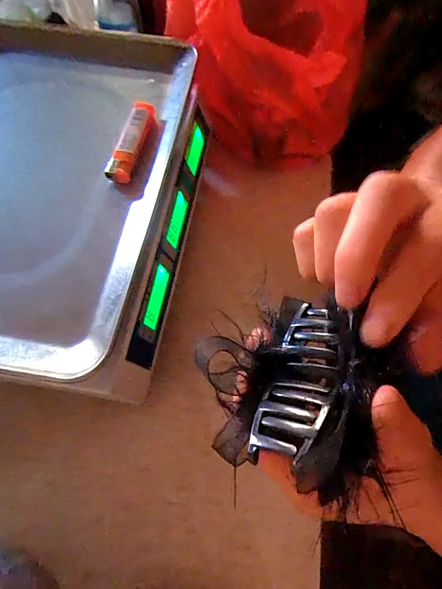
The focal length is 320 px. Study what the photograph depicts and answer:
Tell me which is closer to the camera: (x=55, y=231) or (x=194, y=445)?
(x=194, y=445)

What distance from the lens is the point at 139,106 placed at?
0.912 ft

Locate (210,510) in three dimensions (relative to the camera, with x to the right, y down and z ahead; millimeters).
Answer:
(-9, 180, 268)

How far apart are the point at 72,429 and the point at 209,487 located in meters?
0.13

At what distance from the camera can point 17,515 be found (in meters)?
0.26

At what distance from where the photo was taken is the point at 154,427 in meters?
0.29

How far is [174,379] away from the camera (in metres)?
0.30

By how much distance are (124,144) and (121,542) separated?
322 millimetres

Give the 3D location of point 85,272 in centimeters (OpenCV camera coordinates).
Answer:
(-25.8, -4.2, 61.5)

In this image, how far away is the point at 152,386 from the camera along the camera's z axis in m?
0.30

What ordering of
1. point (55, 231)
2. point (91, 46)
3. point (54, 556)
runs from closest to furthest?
point (54, 556)
point (91, 46)
point (55, 231)

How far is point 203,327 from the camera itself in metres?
0.33

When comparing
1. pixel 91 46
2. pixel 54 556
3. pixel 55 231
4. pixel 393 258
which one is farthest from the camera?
pixel 55 231

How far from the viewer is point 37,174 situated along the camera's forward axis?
468 millimetres

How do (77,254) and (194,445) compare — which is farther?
(77,254)

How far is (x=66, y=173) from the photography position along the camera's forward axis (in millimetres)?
470

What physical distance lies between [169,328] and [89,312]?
0.41 metres

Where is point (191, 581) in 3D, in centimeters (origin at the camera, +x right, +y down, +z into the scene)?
(-2.3, 22.0, 24.7)

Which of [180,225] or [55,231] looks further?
[55,231]

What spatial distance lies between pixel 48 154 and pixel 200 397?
38.4cm

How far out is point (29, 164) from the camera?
45.2 centimetres

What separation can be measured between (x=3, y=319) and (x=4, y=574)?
49.5cm

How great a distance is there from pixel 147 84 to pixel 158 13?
25.8 centimetres
